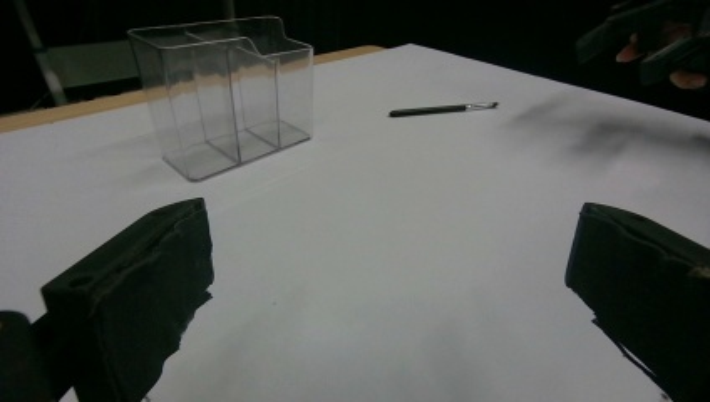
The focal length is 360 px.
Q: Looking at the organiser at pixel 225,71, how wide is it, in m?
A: 0.135 m
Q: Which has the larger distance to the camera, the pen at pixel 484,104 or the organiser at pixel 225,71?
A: The pen
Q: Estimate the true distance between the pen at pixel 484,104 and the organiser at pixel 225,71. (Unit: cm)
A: 33.4 cm
